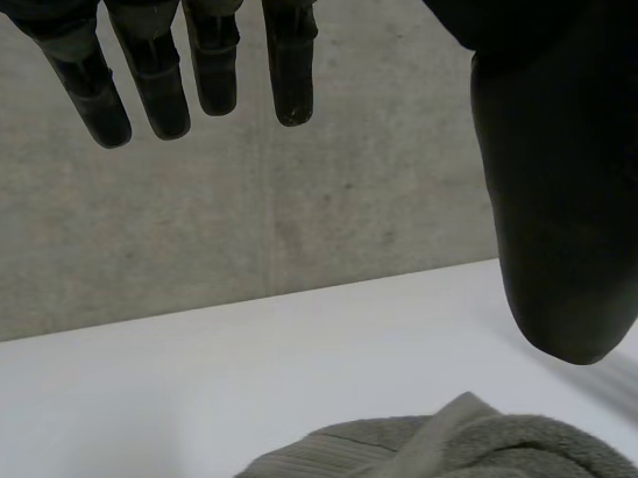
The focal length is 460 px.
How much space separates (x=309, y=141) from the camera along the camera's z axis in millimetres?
698

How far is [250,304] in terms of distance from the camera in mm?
721

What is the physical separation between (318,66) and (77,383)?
0.533m

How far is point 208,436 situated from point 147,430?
68 millimetres

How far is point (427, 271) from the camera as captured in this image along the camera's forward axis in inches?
32.96

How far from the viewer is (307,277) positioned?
29.98 inches

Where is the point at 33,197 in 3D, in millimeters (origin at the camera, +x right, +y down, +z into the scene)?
(-372, -55, 581)

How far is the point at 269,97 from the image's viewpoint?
25.96 inches

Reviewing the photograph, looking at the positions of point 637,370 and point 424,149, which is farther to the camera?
point 424,149

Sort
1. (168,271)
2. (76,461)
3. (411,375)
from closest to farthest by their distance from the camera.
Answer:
(76,461) < (411,375) < (168,271)

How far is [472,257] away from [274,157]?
1.427 feet

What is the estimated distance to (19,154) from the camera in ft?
1.848

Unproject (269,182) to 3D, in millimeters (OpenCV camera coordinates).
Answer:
(-75, -86, 693)

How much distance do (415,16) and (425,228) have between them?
1.117 ft

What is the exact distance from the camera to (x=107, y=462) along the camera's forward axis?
0.420m

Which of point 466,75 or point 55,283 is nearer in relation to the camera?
point 55,283

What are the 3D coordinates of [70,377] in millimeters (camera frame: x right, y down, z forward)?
(-305, 170, 541)

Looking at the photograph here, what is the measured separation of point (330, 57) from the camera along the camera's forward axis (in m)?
0.675

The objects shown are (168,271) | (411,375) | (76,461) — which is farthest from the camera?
(168,271)

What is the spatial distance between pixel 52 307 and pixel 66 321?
0.028m

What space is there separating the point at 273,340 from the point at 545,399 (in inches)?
13.15

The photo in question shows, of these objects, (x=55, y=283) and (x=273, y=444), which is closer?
(x=273, y=444)

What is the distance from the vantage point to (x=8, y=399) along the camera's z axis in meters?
0.503
